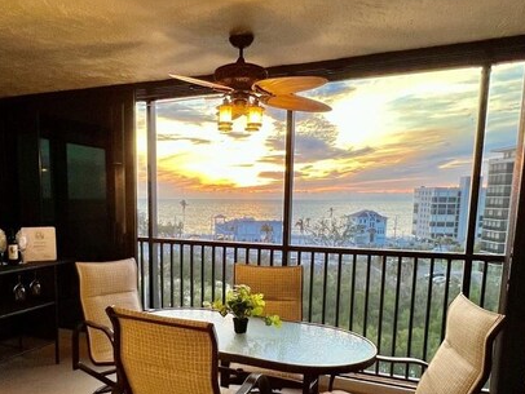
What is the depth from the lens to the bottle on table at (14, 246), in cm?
338.8
